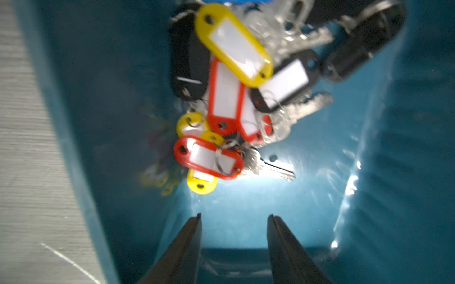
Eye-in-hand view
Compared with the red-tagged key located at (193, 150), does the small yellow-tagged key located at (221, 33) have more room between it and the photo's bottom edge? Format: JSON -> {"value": "yes"}
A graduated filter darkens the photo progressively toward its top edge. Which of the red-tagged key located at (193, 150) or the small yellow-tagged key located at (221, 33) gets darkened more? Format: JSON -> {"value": "the small yellow-tagged key"}
